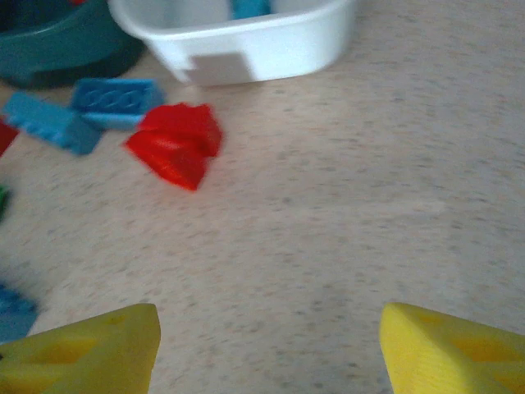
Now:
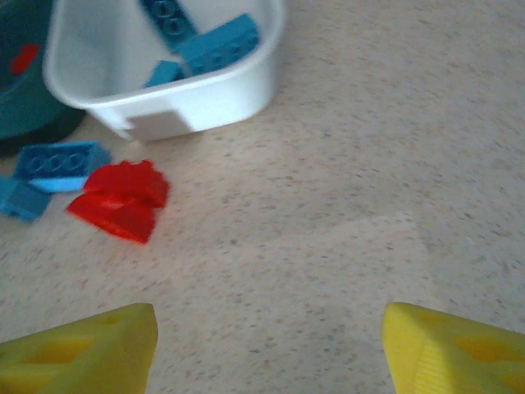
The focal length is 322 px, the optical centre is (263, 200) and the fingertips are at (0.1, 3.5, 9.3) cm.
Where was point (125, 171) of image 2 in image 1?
[182, 114]
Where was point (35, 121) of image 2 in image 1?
[94, 52]
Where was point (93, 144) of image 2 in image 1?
[150, 82]
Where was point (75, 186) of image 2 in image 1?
[128, 125]
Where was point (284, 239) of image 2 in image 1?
[338, 204]
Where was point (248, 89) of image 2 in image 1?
[317, 39]
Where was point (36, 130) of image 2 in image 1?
[94, 62]
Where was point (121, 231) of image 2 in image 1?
[172, 175]
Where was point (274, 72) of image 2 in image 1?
[346, 25]
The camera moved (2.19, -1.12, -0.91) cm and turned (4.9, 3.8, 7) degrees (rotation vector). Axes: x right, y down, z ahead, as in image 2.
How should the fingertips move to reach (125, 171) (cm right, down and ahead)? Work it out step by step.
Same point in image 1: (182, 114)
Lens distortion: small
With the camera's turn undone = (182, 114) rotated by (-4.9, -3.8, -7) degrees = (152, 153)
Disparity in x = 152 - 125 = 27 px
Pixels from centre = 152 - 263 = -111 px
Depth = (focal length * move right - pixels from centre * move ahead) / disparity = (322 * 2.19 - (-111) * (-0.91)) / 27 = (705.18 - 101.01) / 27 = 604.17 / 27 = 22.4 cm
Right of the camera = (x - centre x) * depth / focal length = (125 - 263) * 22.4 / 322 = -9.6 cm
Down from the camera = (y - centre y) * depth / focal length = (171 - 200) * 22.4 / 322 = -2.0 cm
From the fingertips = (right, down, depth) - fingertips = (-9.6, -2.0, 22.4) - (0.1, 3.5, 9.3) = (-9.7, -5.5, 13.1) cm
Between the fingers? no
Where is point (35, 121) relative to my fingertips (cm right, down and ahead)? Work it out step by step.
Same point in image 1: (94, 52)
Lens distortion: small
With the camera's turn undone = (94, 52) rotated by (-4.9, -3.8, -7) degrees = (56, 102)
Disparity in x = 56 - 35 = 21 px
Pixels from centre = 56 - 263 = -207 px
Depth = (focal length * move right - pixels from centre * move ahead) / disparity = (322 * 2.19 - (-207) * (-0.91)) / 21 = (705.18 - 188.37) / 21 = 516.81 / 21 = 24.6 cm
Right of the camera ~ -17.7 cm
Down from the camera ~ -6.1 cm
From the fingertips = (right, down, depth) - fingertips = (-17.7, -6.1, 24.6) - (0.1, 3.5, 9.3) = (-17.8, -9.6, 15.3) cm
Between the fingers? no
